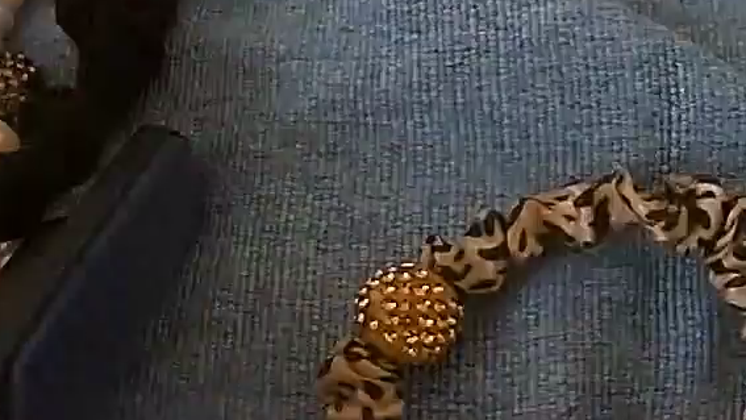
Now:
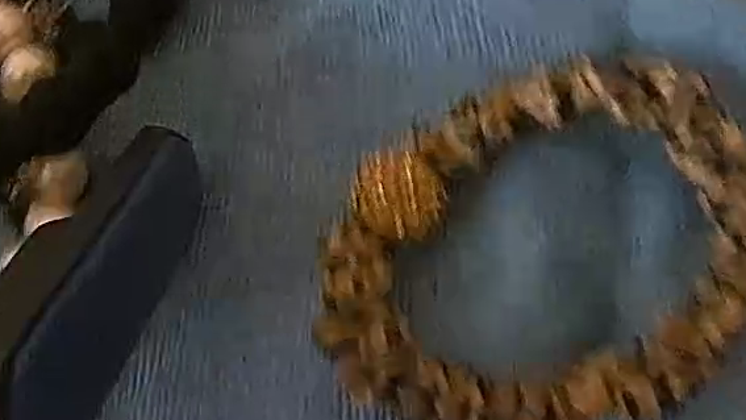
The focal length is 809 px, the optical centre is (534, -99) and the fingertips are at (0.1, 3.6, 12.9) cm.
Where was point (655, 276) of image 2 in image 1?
[695, 417]
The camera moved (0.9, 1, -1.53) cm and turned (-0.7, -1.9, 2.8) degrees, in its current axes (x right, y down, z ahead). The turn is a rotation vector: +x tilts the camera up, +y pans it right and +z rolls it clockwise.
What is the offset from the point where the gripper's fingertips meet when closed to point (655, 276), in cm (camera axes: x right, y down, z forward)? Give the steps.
Same point in image 1: (695, 417)
Lens distortion: too large to triangulate
Depth by eye ≈ 10.5 cm
Right of the camera ≈ 1.7 cm
Down from the camera ≈ 5.3 cm
Offset = (right, down, depth) - fingertips = (1.7, 5.3, 10.5) - (0.1, 3.6, 12.9) = (1.6, 1.7, -2.4) cm
Between the fingers? maybe
